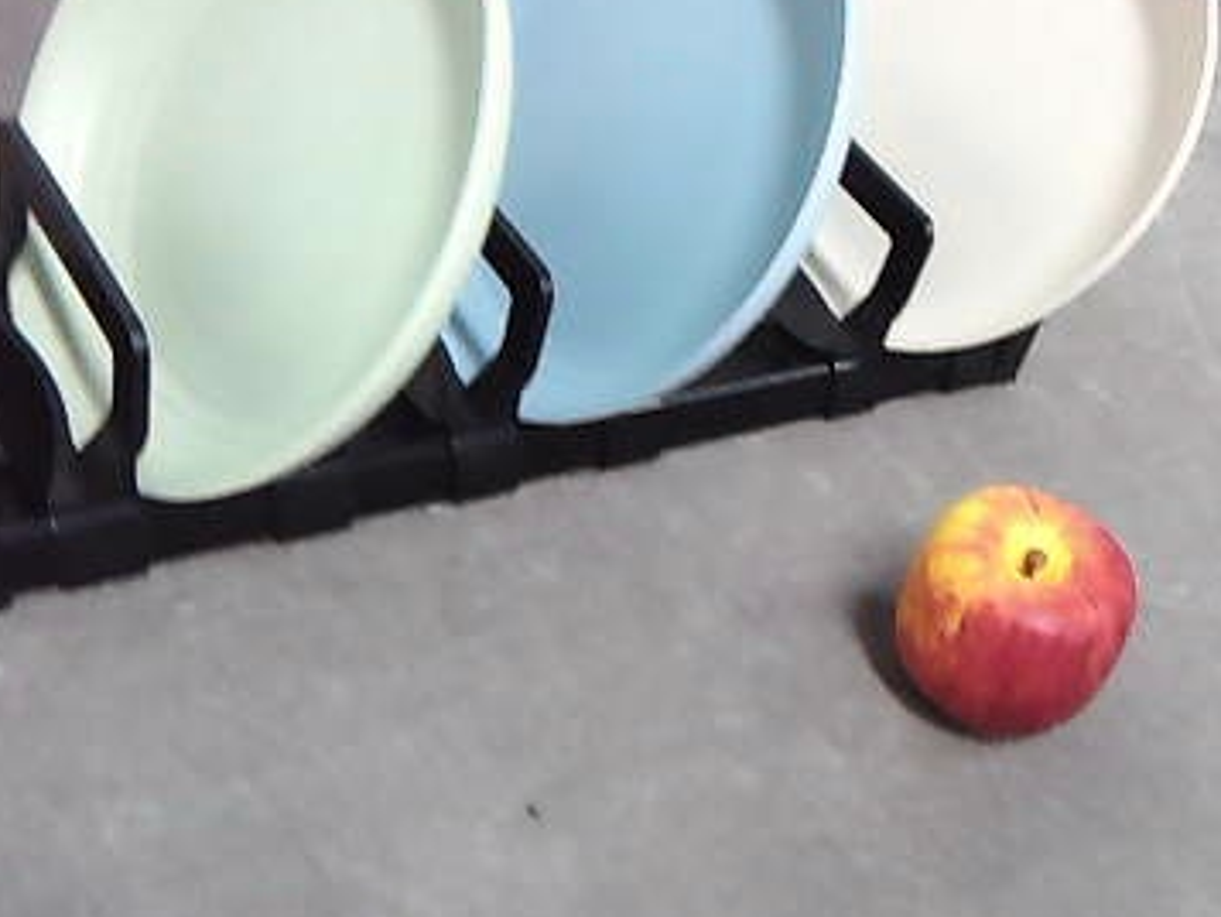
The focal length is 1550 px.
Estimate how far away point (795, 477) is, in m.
0.563
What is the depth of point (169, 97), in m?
0.475
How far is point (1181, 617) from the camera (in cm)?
57.8
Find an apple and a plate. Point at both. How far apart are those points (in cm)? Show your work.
Apple: at (1020, 593), depth ~ 46.2 cm
Plate: at (275, 80), depth ~ 45.7 cm
Gap across the image ~ 26.5 cm
Depth gap = 46.2 - 45.7 = 0.5 cm
Distance = sqrt(gap across the image**2 + depth gap**2) = sqrt(26.5**2 + 0.5**2) = 26.5 cm
